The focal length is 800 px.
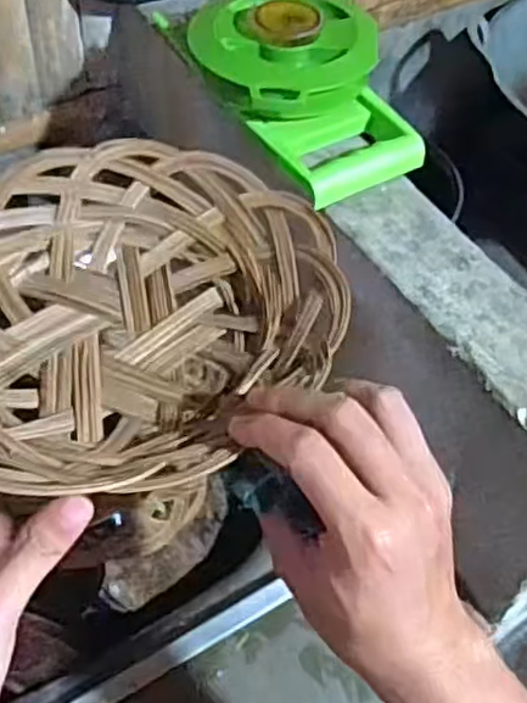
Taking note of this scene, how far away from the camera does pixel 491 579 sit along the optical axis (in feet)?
1.930

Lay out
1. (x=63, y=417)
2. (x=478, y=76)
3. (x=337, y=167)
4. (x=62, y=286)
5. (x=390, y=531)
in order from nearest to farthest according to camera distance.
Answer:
(x=390, y=531), (x=63, y=417), (x=62, y=286), (x=337, y=167), (x=478, y=76)

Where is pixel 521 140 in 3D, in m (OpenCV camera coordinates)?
(0.338, -0.277, 1.050)

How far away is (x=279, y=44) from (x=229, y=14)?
4.9 cm

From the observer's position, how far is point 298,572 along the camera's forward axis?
1.139 feet

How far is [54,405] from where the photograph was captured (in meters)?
0.396

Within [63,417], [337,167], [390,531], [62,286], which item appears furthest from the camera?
[337,167]

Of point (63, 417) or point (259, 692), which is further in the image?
point (259, 692)

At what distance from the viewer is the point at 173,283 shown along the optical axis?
0.455 metres

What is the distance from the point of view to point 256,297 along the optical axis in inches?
17.14

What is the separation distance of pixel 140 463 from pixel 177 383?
0.212 feet

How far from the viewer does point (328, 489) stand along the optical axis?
1.039ft

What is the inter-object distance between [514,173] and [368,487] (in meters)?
0.863

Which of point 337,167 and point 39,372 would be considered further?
point 337,167

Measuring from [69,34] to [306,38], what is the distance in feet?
0.855

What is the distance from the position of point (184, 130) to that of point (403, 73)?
0.468 m

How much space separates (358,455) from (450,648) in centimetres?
9.5

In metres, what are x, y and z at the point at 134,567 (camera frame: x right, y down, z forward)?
(-0.103, 0.172, 0.645)

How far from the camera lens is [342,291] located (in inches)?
15.97

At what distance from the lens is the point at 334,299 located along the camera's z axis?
16.02 inches

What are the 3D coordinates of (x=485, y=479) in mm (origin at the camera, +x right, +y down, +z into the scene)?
(145, 83, 535)

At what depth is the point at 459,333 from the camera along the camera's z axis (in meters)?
0.515

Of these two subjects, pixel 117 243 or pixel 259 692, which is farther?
pixel 259 692
